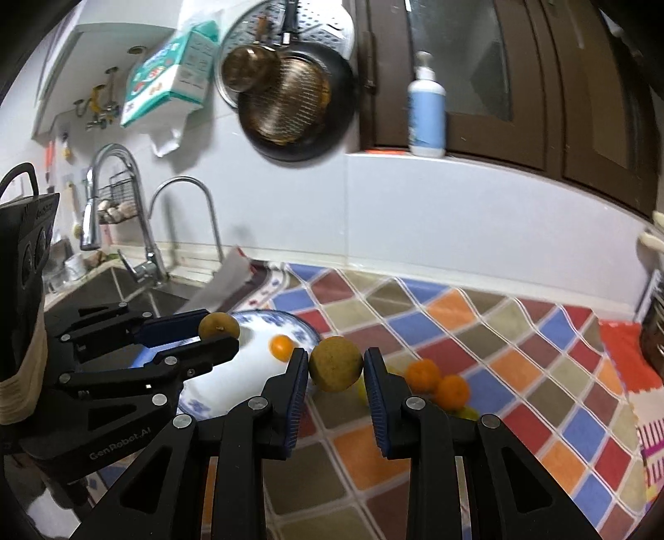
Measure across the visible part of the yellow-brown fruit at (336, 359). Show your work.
Actual size ≈ 2.8 cm
Opposite edges: (336, 336), (336, 392)
Size in pixels = 392 - 336 = 56 px
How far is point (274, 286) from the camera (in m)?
0.509
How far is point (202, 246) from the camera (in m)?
0.594
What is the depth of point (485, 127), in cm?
33.8
